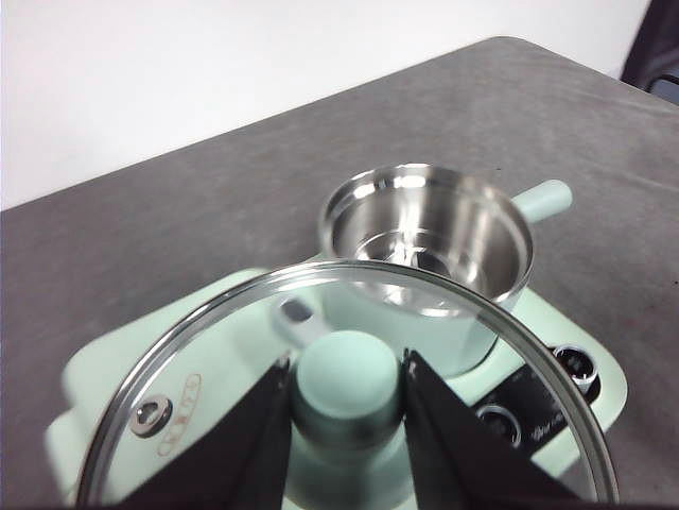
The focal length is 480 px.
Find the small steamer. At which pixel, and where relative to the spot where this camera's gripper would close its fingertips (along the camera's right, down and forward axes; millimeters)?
(427, 244), offset (69, -39, 297)

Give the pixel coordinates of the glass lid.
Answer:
[340, 384]

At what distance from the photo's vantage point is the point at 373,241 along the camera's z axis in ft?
1.341

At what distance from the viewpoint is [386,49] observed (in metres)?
0.788

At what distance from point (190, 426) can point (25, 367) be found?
342mm

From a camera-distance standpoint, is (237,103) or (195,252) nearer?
(195,252)

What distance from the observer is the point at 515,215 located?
0.371 m

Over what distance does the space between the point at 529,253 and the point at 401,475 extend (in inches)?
9.89

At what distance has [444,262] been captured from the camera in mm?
413

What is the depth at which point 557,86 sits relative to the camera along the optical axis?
0.810m

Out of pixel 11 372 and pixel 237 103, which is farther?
pixel 237 103

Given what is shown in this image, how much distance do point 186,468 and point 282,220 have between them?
49.5 cm

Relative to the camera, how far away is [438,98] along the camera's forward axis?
2.529 ft

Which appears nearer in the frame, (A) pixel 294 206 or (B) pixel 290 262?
(B) pixel 290 262

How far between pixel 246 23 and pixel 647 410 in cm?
60.7

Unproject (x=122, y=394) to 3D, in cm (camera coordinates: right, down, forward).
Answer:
(-7.4, 4.6, 16.1)

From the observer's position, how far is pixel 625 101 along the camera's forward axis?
0.786 meters

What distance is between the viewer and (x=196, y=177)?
24.03 inches

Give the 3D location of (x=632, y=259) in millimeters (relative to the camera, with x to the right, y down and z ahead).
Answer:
(317, 5, 538)
